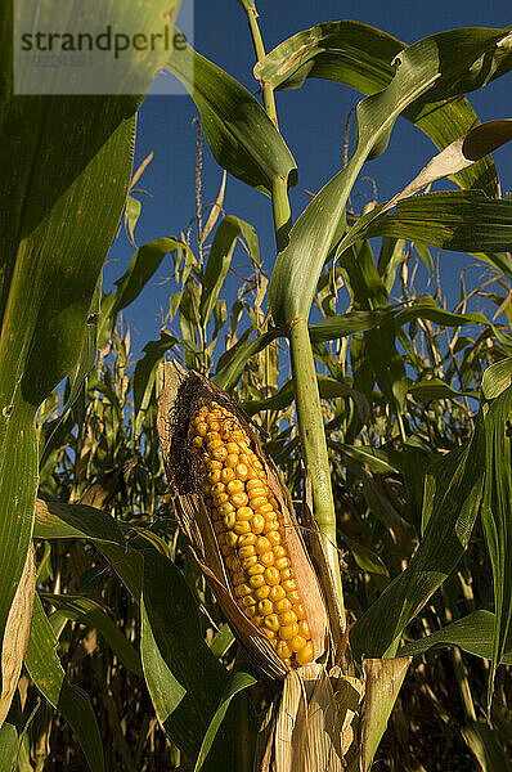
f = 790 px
Find the depth of the corn husk seen at column 201, row 524. A rough figure will do. Use a full sentence.
The corn husk seen at column 201, row 524 has a depth from the camera of 490 millimetres.
how far away is the green corn leaf seen at column 338, row 188 from the camera in this shot
A rough figure will do. Use a full sentence.
The distance from the camera to the green corn leaf seen at column 338, row 188 is 520 millimetres.
Could a parallel gripper set to 50 millimetres close around the corn husk seen at column 201, row 524? Answer yes or no.
no
